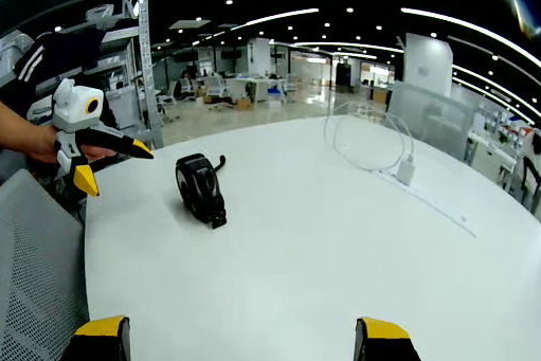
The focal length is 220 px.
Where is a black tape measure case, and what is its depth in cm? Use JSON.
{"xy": [196, 175], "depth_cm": 29.4}
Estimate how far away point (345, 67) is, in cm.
447.5
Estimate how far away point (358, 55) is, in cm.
431.3
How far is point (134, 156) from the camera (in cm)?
34.5
